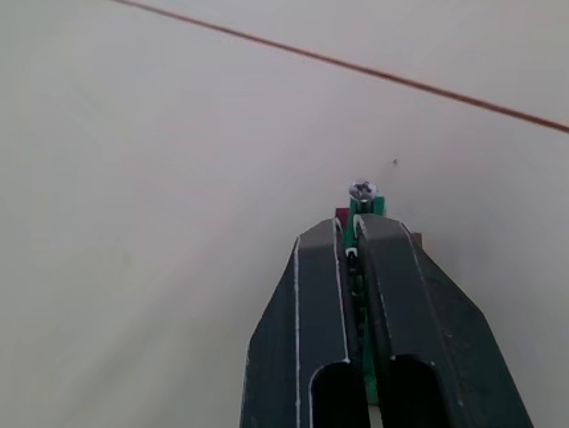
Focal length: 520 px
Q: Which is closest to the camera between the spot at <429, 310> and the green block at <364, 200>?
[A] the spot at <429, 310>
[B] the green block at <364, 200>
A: [A] the spot at <429, 310>
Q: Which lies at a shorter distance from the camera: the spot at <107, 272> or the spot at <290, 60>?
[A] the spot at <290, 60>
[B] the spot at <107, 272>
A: [B] the spot at <107, 272>
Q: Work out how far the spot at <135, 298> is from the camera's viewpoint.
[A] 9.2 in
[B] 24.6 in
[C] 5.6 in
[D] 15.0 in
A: [C] 5.6 in
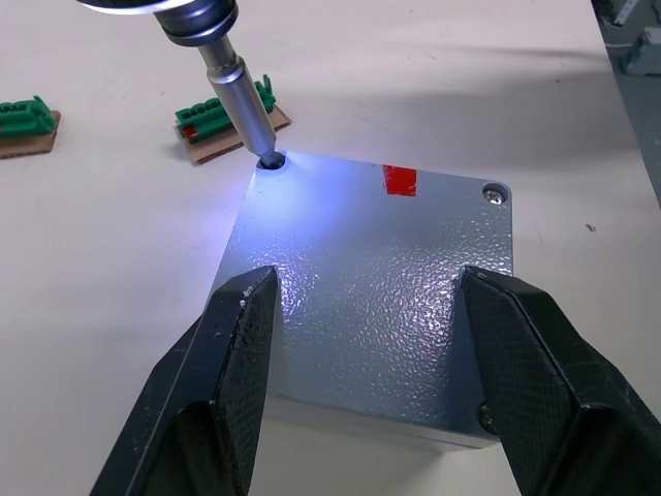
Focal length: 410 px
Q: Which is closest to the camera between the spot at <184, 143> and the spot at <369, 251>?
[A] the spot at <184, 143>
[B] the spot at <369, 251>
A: [B] the spot at <369, 251>
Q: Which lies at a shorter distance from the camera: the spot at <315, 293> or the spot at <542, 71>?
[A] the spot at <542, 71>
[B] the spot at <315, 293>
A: [B] the spot at <315, 293>
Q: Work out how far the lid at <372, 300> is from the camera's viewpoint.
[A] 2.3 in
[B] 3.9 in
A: [B] 3.9 in
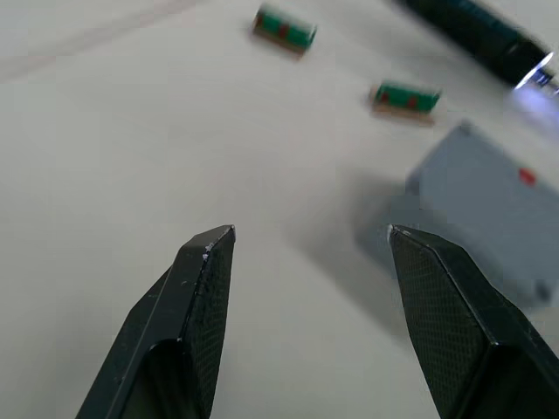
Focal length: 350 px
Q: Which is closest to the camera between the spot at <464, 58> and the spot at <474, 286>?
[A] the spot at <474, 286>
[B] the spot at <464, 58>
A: [A] the spot at <474, 286>
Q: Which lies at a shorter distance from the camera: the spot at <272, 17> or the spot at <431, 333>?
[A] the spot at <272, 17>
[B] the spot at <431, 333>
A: [B] the spot at <431, 333>
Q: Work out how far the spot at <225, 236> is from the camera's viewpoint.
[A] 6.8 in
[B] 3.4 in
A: [B] 3.4 in
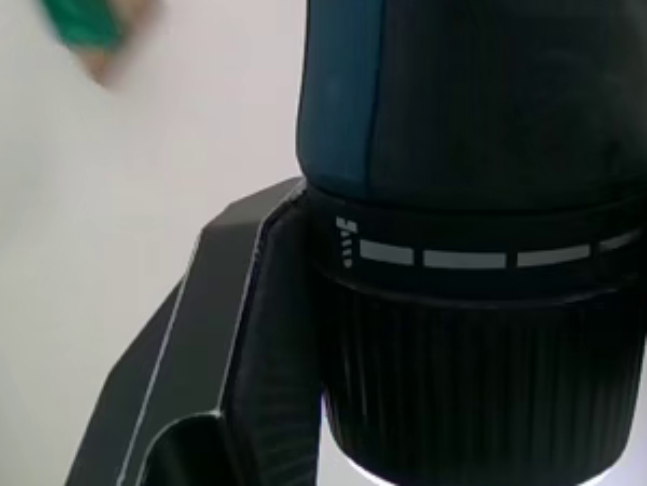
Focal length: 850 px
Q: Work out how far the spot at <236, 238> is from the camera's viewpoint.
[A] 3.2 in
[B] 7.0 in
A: [A] 3.2 in
